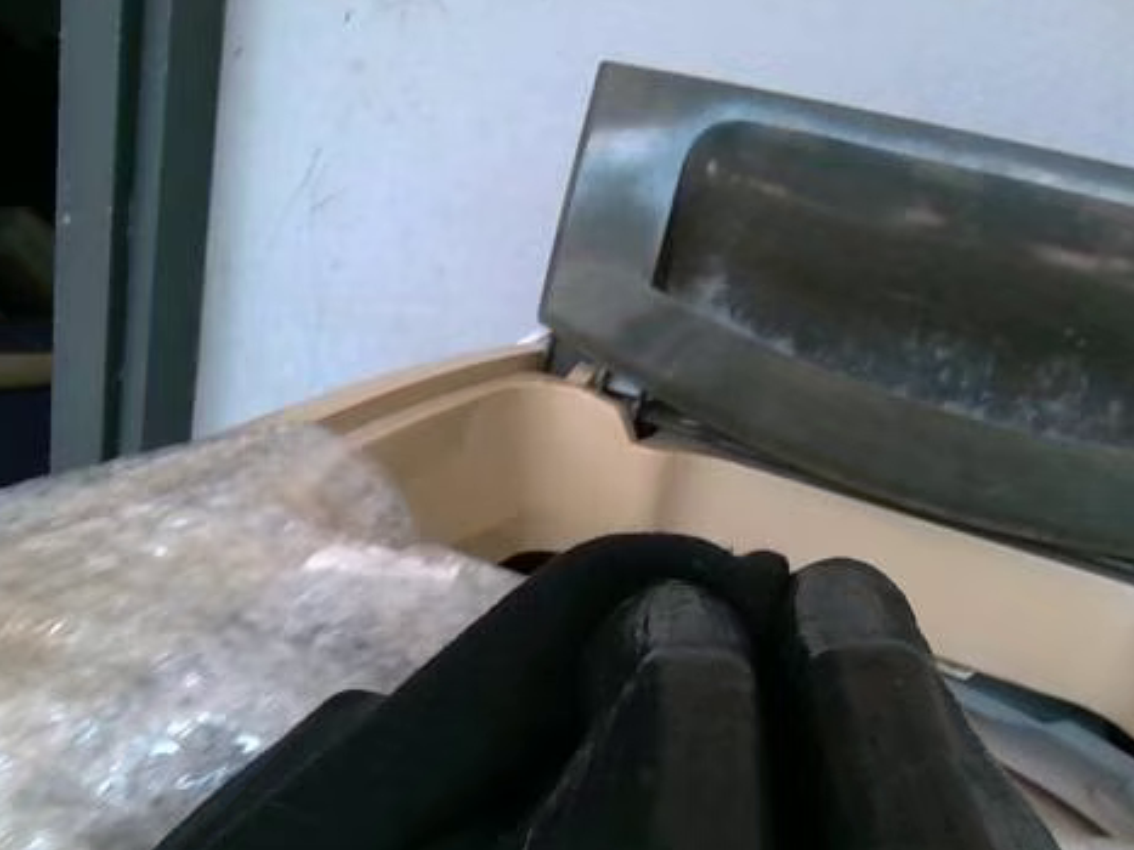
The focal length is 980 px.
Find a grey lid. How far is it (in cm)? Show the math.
Pixel: (1096, 360)
Endpoints: (975, 524), (1057, 154)
Apparent size = √((1057 − 975)² + (524 − 154)²) = 379 px
Real size ≈ 17.7 cm
Distance = focal length × real size / apparent size = 980 × 17.7 / 379 = 45.8 cm
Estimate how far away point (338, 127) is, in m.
0.67
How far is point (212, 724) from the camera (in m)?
0.18
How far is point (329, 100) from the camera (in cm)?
66.5
